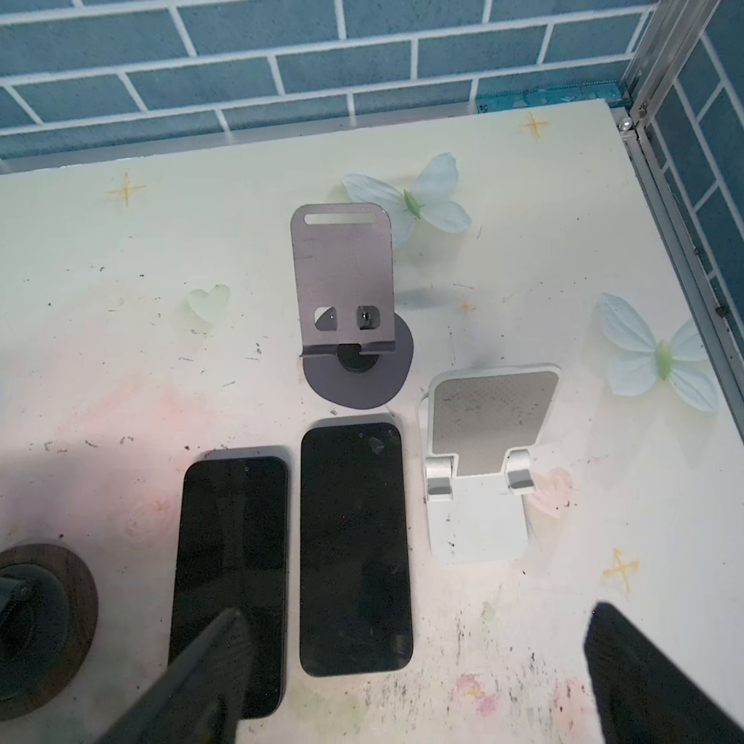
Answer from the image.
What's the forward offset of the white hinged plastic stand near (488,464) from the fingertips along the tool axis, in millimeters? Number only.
152
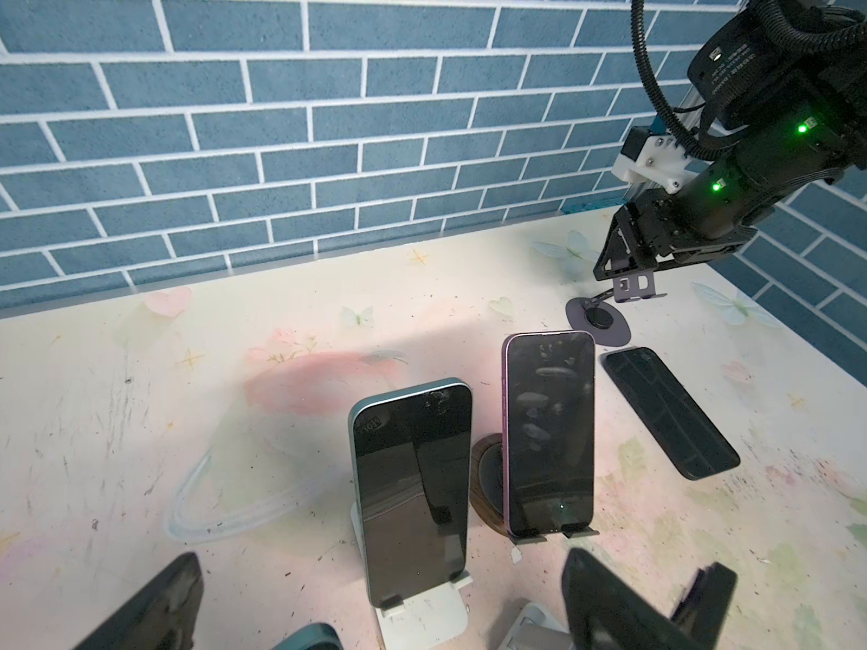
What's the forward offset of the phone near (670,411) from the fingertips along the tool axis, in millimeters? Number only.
265
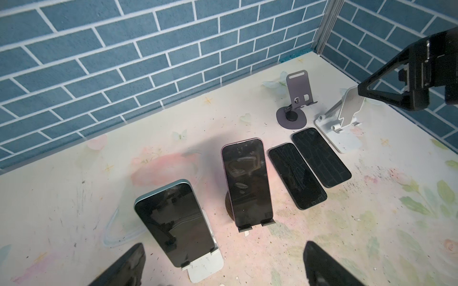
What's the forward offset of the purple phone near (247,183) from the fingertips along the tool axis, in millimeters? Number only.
155
